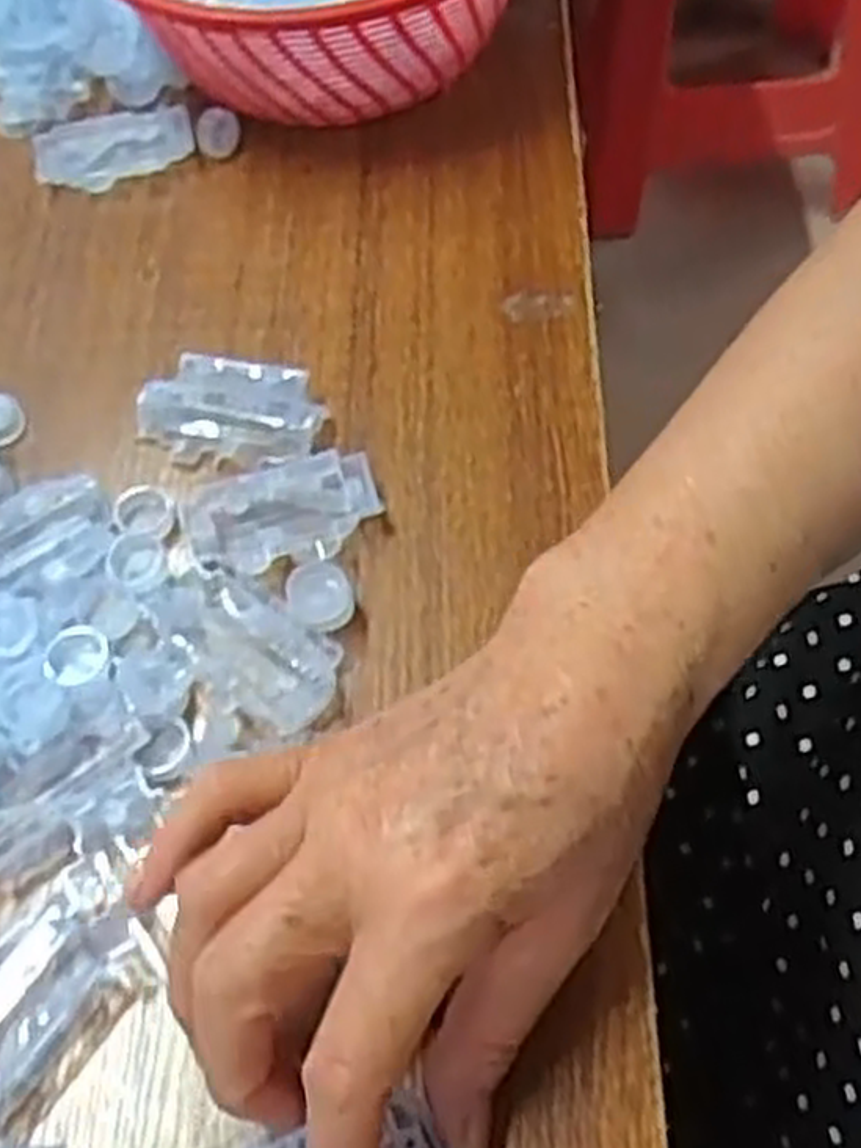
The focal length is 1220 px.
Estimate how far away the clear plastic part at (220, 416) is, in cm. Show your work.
Endpoints: (137, 408), (327, 413)
True size ~ 7.1 cm
Apparent size = sqrt((327 - 137)**2 + (413 - 408)**2) = 190 px
Distance = focal length * true size / apparent size = 1220 * 7.1 / 190 = 45.6 cm
